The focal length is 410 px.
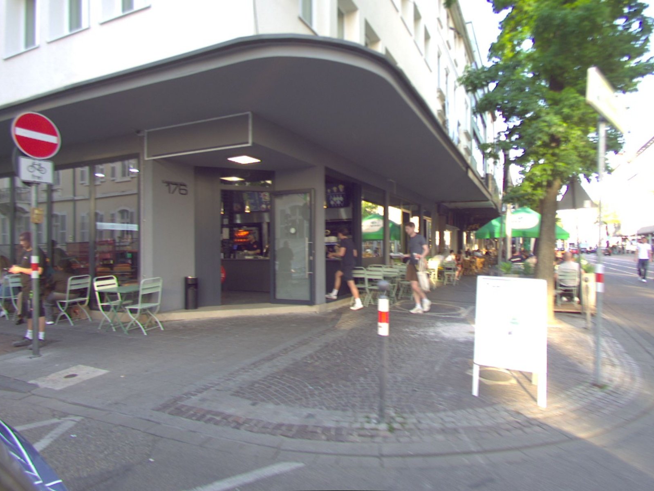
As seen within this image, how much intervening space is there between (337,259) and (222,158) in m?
3.32

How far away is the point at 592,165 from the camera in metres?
8.64

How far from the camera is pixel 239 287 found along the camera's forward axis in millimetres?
11602

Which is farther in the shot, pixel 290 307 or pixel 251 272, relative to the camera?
pixel 251 272

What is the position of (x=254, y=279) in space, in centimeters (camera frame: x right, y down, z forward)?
(-200, 92, 1138)

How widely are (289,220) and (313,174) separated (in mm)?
1093

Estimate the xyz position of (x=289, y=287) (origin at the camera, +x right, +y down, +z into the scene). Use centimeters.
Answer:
(-79, 86, 866)

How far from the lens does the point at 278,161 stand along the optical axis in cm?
803

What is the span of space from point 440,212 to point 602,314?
49.2ft

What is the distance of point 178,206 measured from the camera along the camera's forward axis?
796cm

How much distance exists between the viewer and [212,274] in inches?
331

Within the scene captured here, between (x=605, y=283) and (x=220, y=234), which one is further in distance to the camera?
(x=220, y=234)

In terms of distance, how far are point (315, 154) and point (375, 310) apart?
11.5ft

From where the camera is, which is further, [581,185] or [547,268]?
[581,185]

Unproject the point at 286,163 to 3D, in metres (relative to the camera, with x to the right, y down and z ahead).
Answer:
(-0.80, -1.59, 8.15)

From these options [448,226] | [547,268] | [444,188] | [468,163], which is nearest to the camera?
[547,268]

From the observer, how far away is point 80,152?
8331 millimetres

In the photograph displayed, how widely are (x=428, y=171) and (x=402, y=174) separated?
87cm

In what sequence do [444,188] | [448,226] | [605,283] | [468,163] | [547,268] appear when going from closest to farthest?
[605,283] < [547,268] < [468,163] < [444,188] < [448,226]

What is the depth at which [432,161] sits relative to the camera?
996 centimetres

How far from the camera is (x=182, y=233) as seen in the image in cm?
806

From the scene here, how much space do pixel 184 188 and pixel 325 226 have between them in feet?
9.46

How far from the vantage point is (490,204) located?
1926 centimetres
